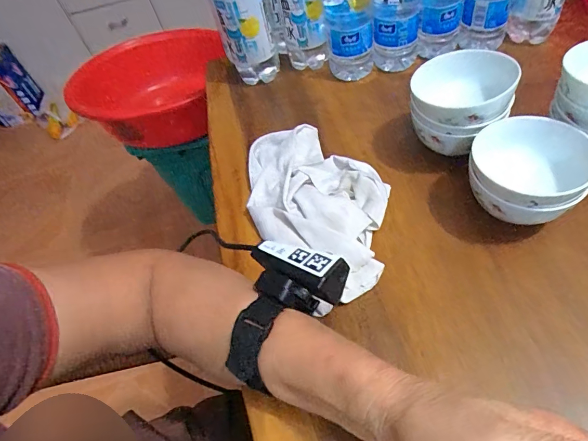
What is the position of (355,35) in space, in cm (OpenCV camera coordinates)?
(8.0, -23.9, 48.7)

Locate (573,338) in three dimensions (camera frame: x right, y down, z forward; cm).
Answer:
(20.9, 8.8, 27.0)

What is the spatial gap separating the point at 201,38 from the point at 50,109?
1640mm

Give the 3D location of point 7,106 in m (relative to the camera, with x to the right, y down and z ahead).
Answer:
(-1.495, -0.598, 2.125)

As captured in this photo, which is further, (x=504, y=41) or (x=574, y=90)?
(x=504, y=41)

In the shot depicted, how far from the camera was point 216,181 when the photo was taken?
46.2 centimetres

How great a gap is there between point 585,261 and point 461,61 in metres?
0.222

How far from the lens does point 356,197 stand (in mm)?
387

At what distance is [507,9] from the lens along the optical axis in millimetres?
487

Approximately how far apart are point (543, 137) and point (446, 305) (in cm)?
18.4

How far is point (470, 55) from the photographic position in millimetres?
374

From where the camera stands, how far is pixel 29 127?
2125mm

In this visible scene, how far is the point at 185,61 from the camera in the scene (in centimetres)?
91.4

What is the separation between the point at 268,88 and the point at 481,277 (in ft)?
1.329

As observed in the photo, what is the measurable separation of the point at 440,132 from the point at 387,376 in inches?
10.10

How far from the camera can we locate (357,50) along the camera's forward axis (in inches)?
19.89

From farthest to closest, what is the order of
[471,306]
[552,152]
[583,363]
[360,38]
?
[360,38], [552,152], [471,306], [583,363]

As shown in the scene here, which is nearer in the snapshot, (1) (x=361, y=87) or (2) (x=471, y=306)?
(2) (x=471, y=306)

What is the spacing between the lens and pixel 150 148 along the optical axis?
77.8 cm

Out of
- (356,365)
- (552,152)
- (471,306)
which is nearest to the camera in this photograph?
(356,365)

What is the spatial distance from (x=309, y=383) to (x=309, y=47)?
0.471 metres

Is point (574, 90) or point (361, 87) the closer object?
point (574, 90)

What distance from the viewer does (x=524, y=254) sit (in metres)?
0.323
